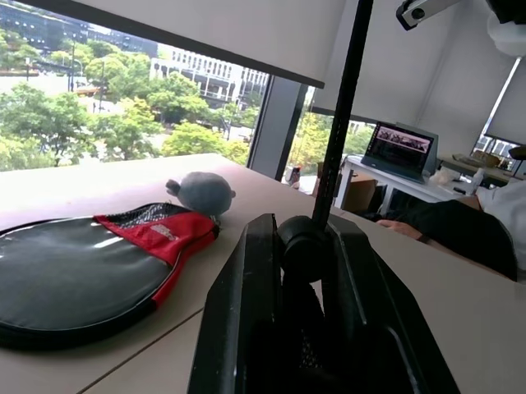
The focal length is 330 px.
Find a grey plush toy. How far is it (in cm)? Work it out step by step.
Position in the image: (203, 190)
Opposite edges: (181, 180), (230, 205)
Apparent size = √((230 − 181)² + (205 − 180)²) = 55 px
Real size ≈ 8.3 cm
Distance from the camera = focal length × real size / apparent size = 330 × 8.3 / 55 = 49.8 cm
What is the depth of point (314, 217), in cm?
9.0
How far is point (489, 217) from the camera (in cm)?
86.8
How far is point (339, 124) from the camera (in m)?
0.089
